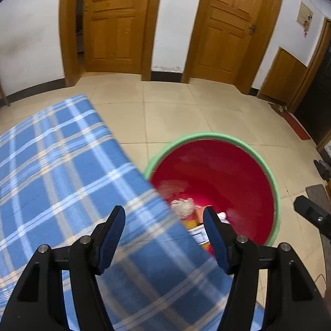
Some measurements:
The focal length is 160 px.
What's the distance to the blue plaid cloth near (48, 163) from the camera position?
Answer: approx. 7.2 inches
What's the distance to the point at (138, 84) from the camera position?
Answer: approx. 58.6 inches
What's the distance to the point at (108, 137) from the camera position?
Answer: approx. 8.9 inches
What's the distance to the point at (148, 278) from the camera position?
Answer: approx. 4.8 inches
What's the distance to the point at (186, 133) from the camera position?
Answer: approx. 43.2 inches
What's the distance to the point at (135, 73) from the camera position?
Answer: approx. 64.6 inches
